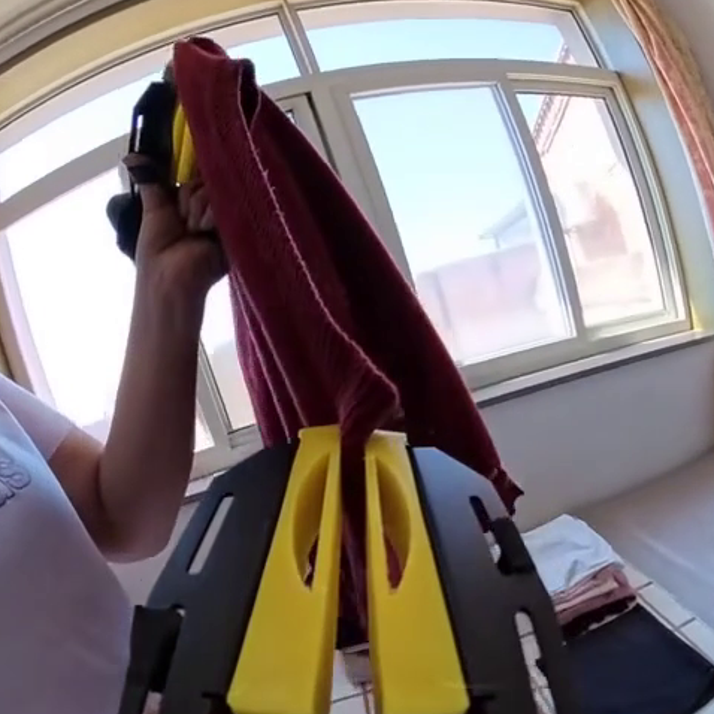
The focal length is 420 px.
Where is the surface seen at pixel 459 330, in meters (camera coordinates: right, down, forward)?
(0.371, -0.105, 1.528)

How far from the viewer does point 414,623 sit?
0.06m

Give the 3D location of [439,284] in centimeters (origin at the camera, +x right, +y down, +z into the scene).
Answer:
(29.6, -26.9, 152.3)

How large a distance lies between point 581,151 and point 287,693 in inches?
84.09

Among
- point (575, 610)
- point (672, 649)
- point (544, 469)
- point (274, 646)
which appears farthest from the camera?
point (544, 469)

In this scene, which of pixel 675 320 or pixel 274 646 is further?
pixel 675 320

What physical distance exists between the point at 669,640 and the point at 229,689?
1.04m

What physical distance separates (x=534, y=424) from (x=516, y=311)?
46.8cm

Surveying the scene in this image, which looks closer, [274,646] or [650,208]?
[274,646]

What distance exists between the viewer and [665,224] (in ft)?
5.42

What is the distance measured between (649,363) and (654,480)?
0.46 metres

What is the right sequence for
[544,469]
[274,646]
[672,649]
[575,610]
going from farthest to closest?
[544,469] > [575,610] > [672,649] > [274,646]

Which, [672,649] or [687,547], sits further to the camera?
[687,547]

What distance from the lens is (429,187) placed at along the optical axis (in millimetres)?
1527

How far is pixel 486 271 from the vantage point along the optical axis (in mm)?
1550

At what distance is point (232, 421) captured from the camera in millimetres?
1419

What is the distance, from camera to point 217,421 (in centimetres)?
136.5

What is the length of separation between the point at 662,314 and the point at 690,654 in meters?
1.58

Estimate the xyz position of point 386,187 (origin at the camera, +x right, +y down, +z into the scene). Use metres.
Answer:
(0.102, -0.621, 1.504)

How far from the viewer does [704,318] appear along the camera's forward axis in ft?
5.16

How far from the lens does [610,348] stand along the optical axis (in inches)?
61.21

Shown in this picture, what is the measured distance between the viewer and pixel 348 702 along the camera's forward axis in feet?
2.38

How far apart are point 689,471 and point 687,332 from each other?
0.62 m
